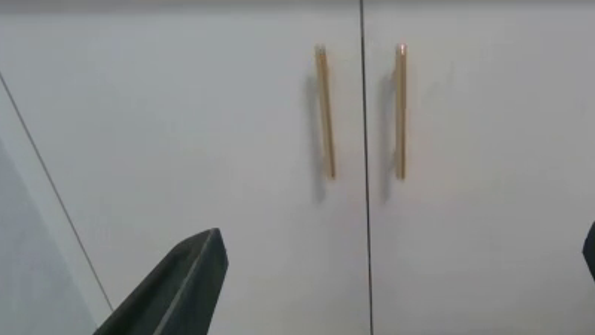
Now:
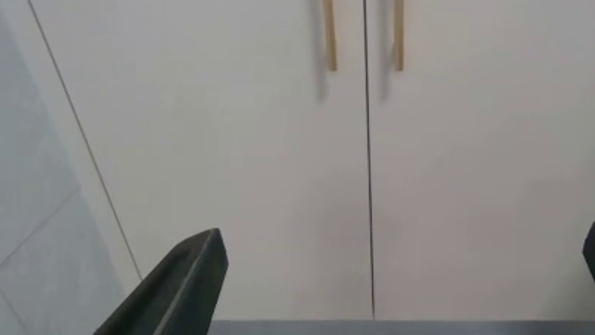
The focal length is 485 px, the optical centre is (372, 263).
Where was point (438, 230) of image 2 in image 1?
[439, 316]
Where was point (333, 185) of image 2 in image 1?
[332, 276]
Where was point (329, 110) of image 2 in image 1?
[327, 210]
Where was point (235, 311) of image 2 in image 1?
out of view
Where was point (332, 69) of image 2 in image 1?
[330, 175]
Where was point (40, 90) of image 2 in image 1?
[27, 191]
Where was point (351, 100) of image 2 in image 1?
[350, 200]
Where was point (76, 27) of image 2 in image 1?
[62, 134]
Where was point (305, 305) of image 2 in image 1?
out of view
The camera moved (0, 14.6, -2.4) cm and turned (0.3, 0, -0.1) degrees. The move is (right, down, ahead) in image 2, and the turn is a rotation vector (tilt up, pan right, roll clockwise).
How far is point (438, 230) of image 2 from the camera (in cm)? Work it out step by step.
Same point in image 1: (439, 316)
Lens distortion: small
Without the rotation = (439, 316) rotated by (-0.3, 0, 0.1) degrees = (439, 319)
Shift in y = 319 − 230 = 89 px
Pixels from centre = 319 − 263 = 56 px
Depth = (focal length × move down − pixels from centre × move ahead) / shift = (485 × 14.6 − 56 × (-2.4)) / 89 = (7081 − (-134.4)) / 89 = 7215.4 / 89 = 81.1 cm
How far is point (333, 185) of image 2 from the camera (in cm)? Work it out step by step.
Same point in image 1: (332, 276)
Lens distortion: small
Without the rotation = (332, 276) rotated by (-0.3, 0, 0.1) degrees = (332, 278)
Shift in y = 278 − 185 = 93 px
Pixels from centre = 278 − 263 = 15 px
Depth = (focal length × move down − pixels from centre × move ahead) / shift = (485 × 14.6 − 15 × (-2.4)) / 93 = (7081 − (-36)) / 93 = 7117 / 93 = 76.5 cm
